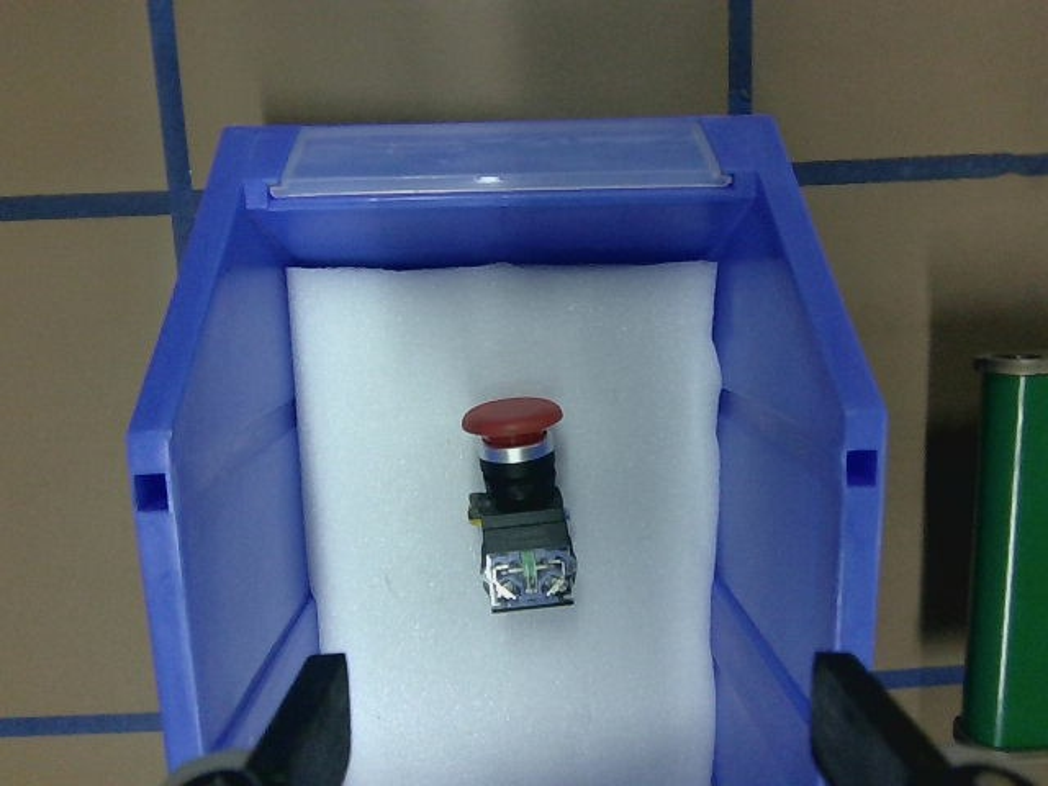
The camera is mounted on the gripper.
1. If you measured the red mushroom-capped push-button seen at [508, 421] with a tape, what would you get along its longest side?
~1.4 inches
